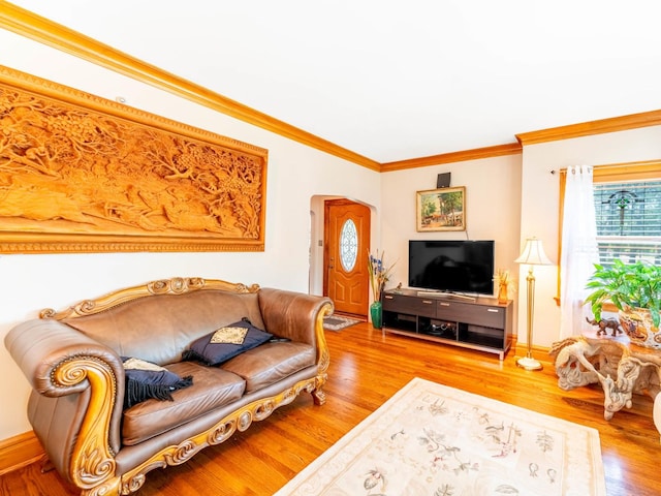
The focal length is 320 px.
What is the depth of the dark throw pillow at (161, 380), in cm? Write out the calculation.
Opposite edges: (124, 383), (193, 383)
Real span: about 35.8 cm
Span in pixels = 193 - 124 = 69 px
Distance from the camera = focal length * real span / span in pixels = 320 * 35.8 / 69 = 166.0 cm
